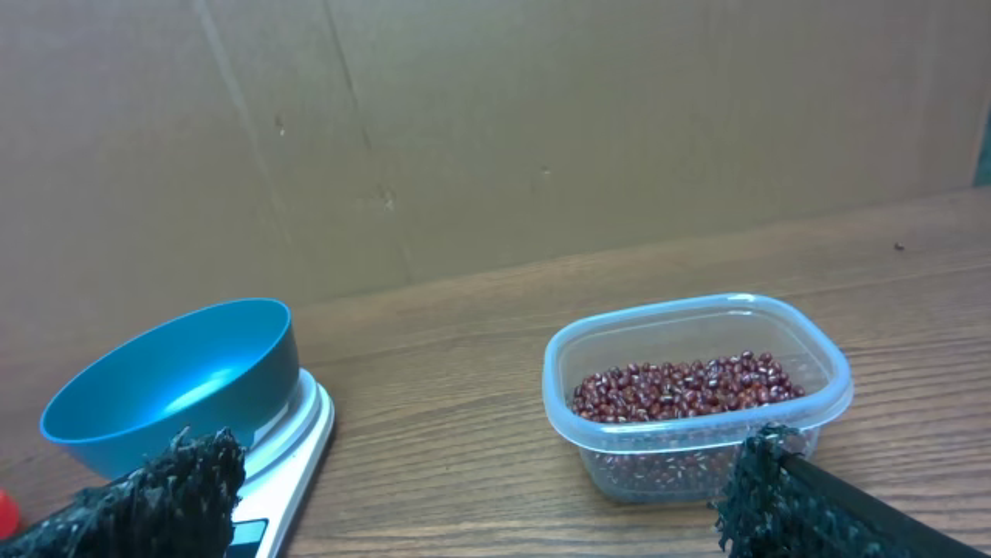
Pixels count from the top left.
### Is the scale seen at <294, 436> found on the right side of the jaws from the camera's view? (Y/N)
N.

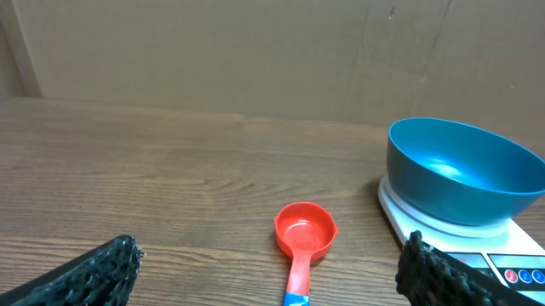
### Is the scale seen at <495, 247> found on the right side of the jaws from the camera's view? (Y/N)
Y.

